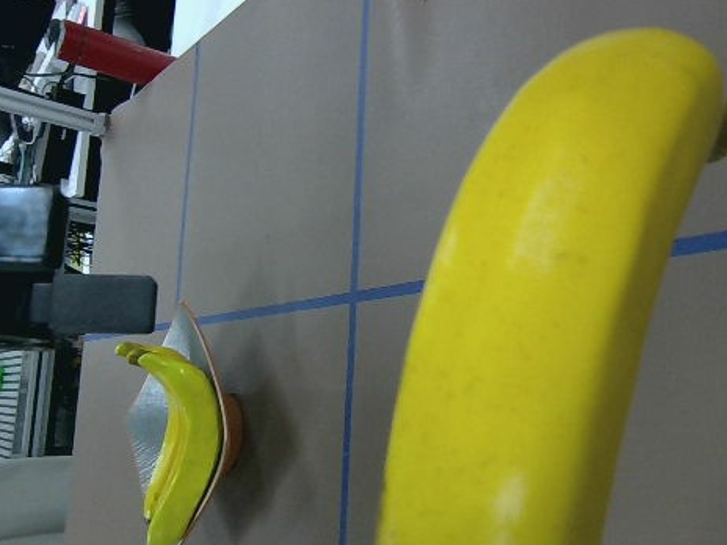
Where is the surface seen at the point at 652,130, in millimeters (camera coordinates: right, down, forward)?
(41, -20, 101)

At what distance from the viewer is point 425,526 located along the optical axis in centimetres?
9.6

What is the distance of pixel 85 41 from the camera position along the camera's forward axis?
3.867 ft

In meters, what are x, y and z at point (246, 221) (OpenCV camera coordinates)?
(-0.133, -0.058, 0.835)

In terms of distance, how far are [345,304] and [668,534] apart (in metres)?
0.35

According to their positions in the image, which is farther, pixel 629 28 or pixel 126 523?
pixel 126 523

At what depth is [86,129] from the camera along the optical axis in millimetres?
1311

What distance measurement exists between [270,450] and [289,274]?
0.578ft

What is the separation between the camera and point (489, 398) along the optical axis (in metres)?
0.09

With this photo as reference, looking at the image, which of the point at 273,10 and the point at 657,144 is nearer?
the point at 657,144

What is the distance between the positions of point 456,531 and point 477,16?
52.7cm

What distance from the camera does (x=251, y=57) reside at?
883 millimetres

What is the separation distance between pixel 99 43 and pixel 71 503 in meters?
0.76

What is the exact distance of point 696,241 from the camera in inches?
15.20

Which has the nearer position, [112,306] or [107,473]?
[112,306]

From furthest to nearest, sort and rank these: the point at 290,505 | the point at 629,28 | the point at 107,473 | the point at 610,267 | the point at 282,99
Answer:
the point at 107,473 → the point at 282,99 → the point at 290,505 → the point at 629,28 → the point at 610,267

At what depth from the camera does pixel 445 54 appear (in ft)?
1.92

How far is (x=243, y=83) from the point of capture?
2.919 feet

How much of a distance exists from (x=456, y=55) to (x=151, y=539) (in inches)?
21.05

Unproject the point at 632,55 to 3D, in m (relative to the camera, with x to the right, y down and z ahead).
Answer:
(0.041, -0.033, 0.110)

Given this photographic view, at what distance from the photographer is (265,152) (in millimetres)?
819

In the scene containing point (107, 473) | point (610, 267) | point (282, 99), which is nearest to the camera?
point (610, 267)

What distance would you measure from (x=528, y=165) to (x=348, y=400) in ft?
1.77
